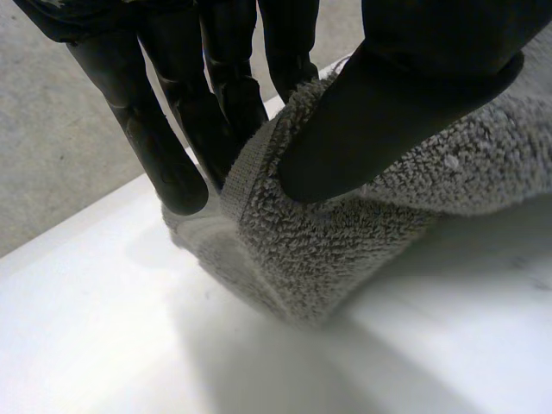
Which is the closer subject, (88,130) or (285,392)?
(285,392)

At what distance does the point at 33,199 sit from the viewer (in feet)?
2.006

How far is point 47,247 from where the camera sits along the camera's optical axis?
0.535 m

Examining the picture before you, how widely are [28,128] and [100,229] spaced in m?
0.265

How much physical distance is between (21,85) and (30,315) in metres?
0.426

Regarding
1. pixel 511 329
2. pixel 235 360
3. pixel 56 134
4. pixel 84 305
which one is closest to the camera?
pixel 511 329

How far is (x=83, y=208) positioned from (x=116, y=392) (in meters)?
0.540

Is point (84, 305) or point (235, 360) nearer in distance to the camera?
point (235, 360)

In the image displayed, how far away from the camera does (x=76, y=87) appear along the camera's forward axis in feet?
1.986

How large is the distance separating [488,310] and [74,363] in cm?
26.9

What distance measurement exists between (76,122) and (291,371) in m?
0.636

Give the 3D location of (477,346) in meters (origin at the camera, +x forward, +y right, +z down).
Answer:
(0.140, 0.084, 0.057)

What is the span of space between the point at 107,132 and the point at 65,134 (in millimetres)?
70

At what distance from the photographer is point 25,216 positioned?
2.006ft

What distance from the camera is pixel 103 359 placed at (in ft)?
0.773

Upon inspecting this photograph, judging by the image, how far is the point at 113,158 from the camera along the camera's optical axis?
2.175 feet

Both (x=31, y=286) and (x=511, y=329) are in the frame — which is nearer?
(x=511, y=329)

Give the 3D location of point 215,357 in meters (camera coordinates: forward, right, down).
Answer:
(0.194, -0.035, 0.085)

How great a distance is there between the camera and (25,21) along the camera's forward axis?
1.814 ft

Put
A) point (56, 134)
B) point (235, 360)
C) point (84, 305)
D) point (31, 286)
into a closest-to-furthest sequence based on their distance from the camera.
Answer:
point (235, 360), point (84, 305), point (31, 286), point (56, 134)

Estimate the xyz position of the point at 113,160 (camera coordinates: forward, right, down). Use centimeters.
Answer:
(66.4, -32.2, -9.7)

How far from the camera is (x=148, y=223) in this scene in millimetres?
423

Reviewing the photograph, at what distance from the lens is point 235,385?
0.564ft
